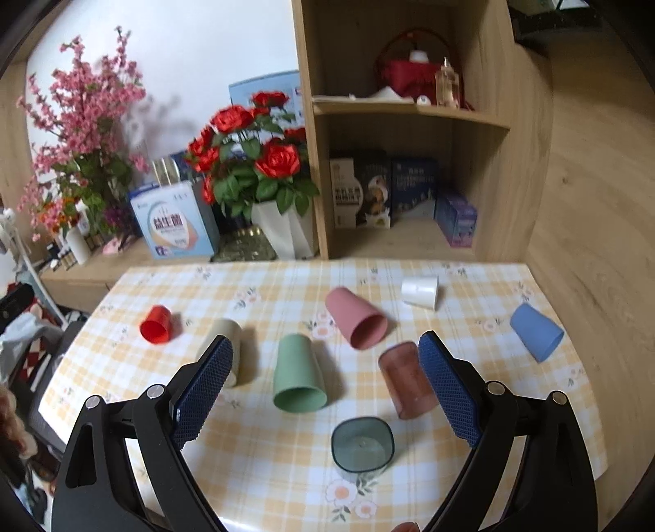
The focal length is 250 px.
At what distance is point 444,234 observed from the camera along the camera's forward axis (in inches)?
27.65

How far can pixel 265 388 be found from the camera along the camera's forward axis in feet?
1.161

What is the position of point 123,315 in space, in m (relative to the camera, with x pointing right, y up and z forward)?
(-0.521, -0.114, 0.504)

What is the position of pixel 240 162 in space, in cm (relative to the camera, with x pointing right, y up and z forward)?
(-16.8, 22.3, 46.1)

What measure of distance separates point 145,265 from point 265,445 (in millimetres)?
792

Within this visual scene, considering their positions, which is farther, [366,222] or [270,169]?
[366,222]

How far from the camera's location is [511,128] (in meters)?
0.354

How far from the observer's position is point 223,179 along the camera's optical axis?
1.447 feet

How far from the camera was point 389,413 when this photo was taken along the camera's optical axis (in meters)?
0.305

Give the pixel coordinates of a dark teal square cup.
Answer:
(362,445)

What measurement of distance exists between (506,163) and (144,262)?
3.773 feet

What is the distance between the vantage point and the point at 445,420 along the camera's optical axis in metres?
0.278

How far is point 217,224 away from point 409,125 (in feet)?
2.338

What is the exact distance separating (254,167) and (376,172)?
360 mm

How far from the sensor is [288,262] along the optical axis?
2.038 feet

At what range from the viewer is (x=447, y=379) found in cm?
8.1

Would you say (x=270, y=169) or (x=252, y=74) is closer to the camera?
(x=270, y=169)

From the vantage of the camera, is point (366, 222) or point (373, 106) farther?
point (366, 222)

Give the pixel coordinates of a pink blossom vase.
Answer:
(82,134)

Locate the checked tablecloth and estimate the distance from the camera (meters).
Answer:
[262,471], 0.248 meters
